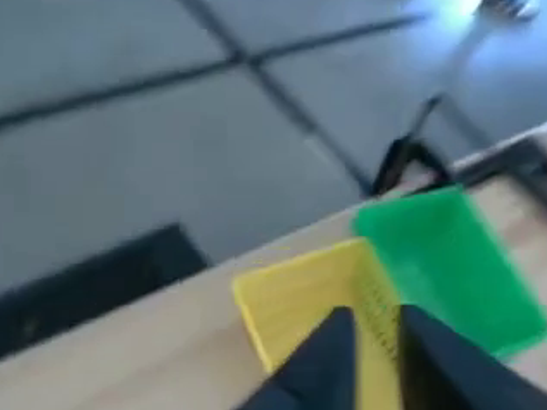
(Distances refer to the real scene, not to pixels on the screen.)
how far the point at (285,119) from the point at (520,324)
1.7 m
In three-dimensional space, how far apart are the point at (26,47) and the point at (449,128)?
1.6 m
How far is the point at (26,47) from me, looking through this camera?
2.2 m
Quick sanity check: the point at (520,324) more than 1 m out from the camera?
nope
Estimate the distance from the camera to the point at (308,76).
2.3 m
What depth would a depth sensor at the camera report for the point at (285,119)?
2.1 m
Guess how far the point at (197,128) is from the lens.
2.0 m
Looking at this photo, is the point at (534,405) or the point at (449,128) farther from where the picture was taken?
the point at (449,128)
